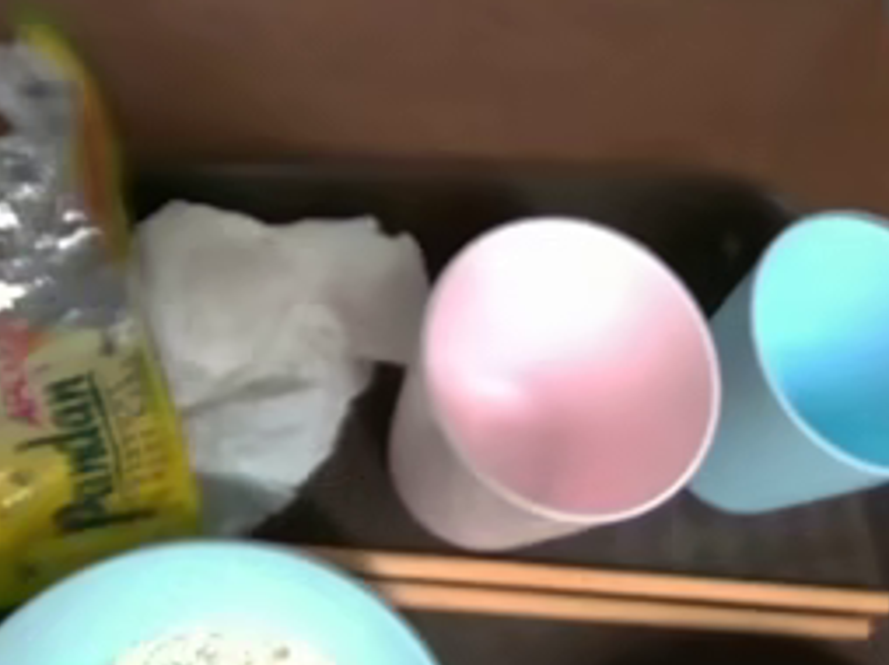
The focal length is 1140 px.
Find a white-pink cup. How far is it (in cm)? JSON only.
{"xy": [561, 393], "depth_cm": 32.1}
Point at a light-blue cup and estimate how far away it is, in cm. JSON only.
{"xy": [848, 337], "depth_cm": 34.7}
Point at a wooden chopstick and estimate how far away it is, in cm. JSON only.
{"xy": [428, 568], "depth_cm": 32.6}
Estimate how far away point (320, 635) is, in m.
0.29
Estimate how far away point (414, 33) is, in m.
0.39
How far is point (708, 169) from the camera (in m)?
0.42
